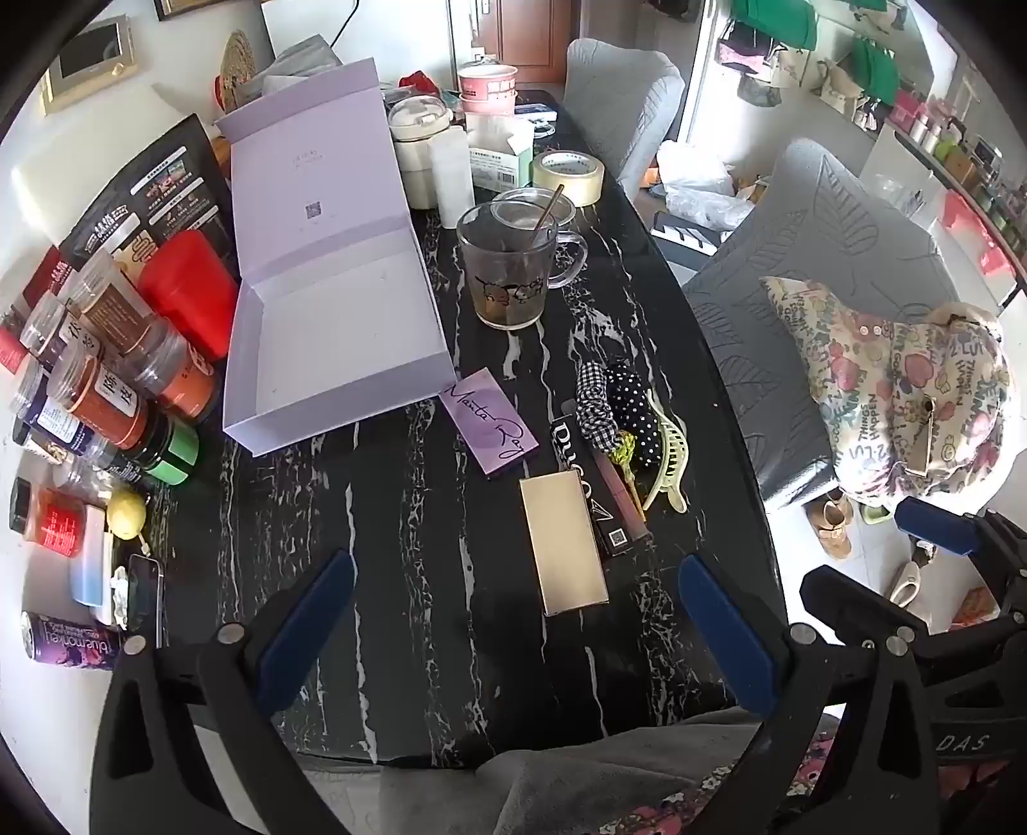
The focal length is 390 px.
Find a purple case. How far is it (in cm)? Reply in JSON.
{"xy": [490, 424], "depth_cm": 32.9}
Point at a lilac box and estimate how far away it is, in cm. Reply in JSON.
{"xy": [337, 331], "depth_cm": 39.3}
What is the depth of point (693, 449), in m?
0.334
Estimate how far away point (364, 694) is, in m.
0.251
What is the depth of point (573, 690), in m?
0.254
